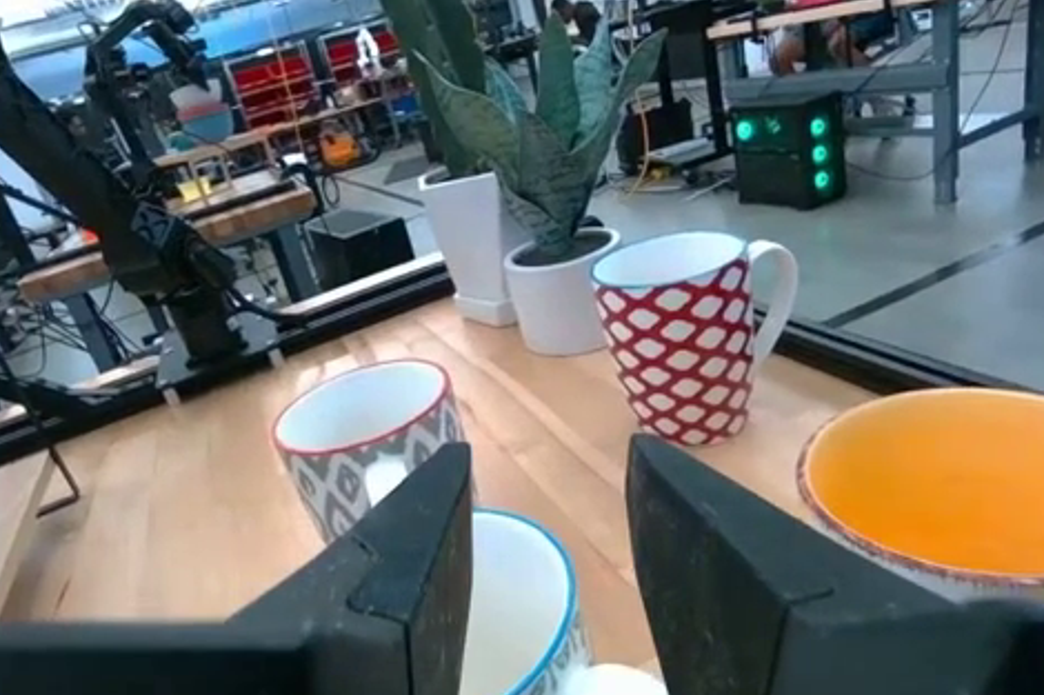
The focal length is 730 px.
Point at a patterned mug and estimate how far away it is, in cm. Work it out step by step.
Position in the image: (691, 349)
Opposite edges: (695, 234), (695, 442)
Apparent span = 442 - 234 = 208 px
True span ≈ 11.7 cm
Depth = focal length · true span / apparent span = 730 · 11.7 / 208 = 41.1 cm
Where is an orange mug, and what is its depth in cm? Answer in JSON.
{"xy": [994, 487], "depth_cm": 21.6}
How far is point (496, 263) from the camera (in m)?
0.629
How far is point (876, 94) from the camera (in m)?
3.033
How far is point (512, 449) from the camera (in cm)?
46.1
